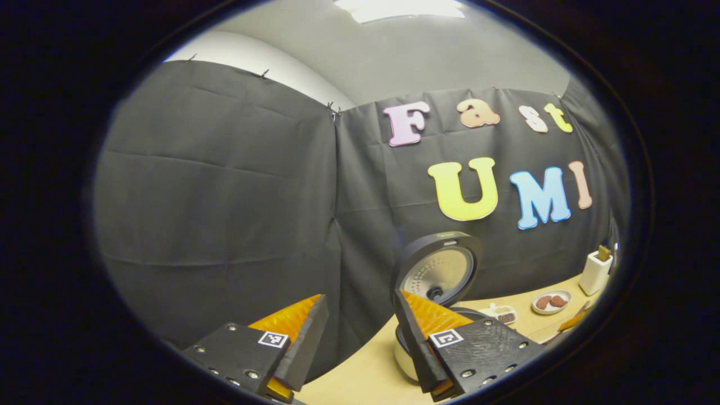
Q: Please tell me the depth of the open cooker at [436, 270] as seen from the camera. A rough figure will do.
A: Approx. 36 cm.
Q: Which would the camera see as farther away: pixel [278, 143] or pixel [382, 200]?
A: Pixel [382, 200].
Q: Please give distance of the open cooker at [436, 270] from pixel [225, 167]. A rough figure will do.
A: Approx. 77 cm.
Q: Please verify whether the lens is less than 20 cm from pixel [484, 307]. Return a boolean.
A: False
Q: What's nearer the camera in this picture, pixel [373, 83] or pixel [255, 257]?
A: Pixel [255, 257].
Q: Does pixel [225, 167] lie farther from the camera than pixel [387, 207]? Return a boolean.
A: False
Q: Please give distance of pixel [484, 307] from pixel [387, 207]. A rough figure will do.
A: Approx. 73 cm.
